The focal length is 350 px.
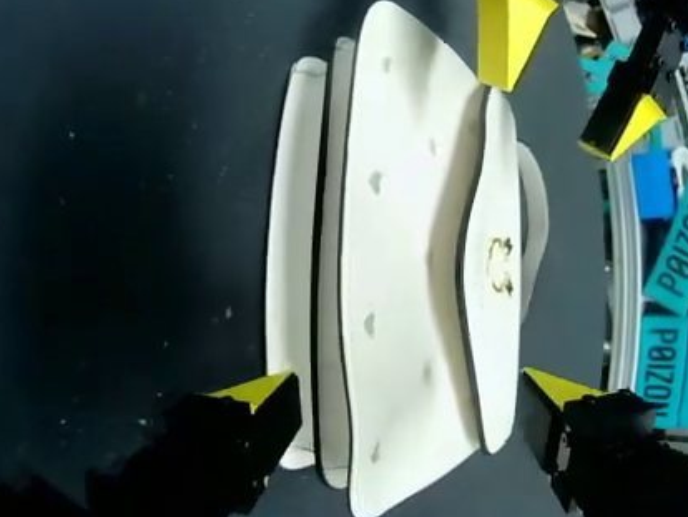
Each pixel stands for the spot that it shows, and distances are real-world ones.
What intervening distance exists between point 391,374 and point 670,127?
2880 millimetres

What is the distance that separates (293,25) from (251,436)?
0.184 m

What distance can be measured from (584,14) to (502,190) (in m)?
3.434

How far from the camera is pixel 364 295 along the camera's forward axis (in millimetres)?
116

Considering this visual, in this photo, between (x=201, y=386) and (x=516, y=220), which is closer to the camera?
(x=201, y=386)

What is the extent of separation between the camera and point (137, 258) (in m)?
0.121

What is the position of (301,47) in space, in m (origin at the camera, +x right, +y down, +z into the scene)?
(-0.027, -0.109, 0.161)

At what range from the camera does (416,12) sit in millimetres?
211

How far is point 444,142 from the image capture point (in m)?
0.144

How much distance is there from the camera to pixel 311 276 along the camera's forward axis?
15.8 centimetres

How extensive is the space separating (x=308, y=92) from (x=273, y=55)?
1.06 inches

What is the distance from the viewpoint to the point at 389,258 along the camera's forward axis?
0.124 metres

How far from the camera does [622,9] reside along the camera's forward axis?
5.594ft

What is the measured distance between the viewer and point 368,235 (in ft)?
0.389

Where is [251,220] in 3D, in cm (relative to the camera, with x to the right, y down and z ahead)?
(-4.0, -1.6, 14.8)

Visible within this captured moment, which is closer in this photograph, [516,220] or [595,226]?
[516,220]

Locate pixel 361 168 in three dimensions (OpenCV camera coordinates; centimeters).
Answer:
(0.5, -3.0, 11.7)

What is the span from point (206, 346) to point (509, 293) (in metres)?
0.146

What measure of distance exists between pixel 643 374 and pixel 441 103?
1.034 metres

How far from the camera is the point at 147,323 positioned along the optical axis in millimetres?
122

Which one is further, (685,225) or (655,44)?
(685,225)

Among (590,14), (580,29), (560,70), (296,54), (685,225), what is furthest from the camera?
(590,14)

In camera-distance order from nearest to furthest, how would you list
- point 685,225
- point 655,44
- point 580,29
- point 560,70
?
point 655,44 → point 560,70 → point 685,225 → point 580,29
